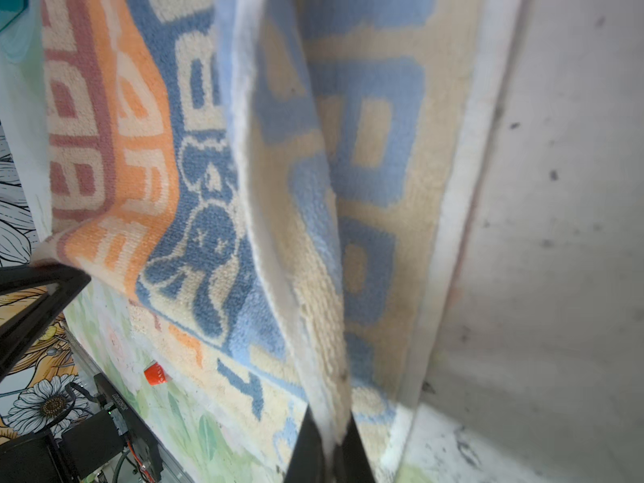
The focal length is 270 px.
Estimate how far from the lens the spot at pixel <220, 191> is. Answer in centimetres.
Approximately 11.1 centimetres.
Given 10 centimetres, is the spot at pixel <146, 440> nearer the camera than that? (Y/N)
N.
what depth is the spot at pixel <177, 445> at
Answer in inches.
Approximately 11.0 inches.
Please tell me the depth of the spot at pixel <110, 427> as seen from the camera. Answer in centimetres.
Approximately 35.5 centimetres.
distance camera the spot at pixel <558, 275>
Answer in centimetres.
Approximately 6.2 centimetres.
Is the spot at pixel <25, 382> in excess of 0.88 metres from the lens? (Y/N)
N.
